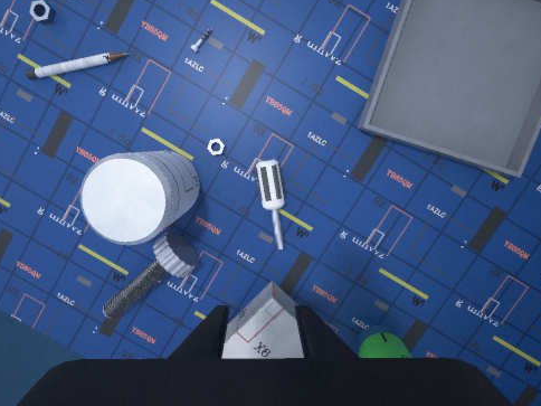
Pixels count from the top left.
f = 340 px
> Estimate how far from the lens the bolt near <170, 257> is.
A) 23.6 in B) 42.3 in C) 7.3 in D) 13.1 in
D)
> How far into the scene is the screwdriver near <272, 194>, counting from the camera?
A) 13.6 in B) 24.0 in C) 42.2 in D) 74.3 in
A)
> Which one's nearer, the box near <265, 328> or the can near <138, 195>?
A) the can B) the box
A)
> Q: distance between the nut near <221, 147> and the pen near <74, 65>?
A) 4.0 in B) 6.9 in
B)
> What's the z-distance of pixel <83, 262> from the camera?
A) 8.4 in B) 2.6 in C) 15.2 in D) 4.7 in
C)
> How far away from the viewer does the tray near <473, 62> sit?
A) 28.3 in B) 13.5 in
B)
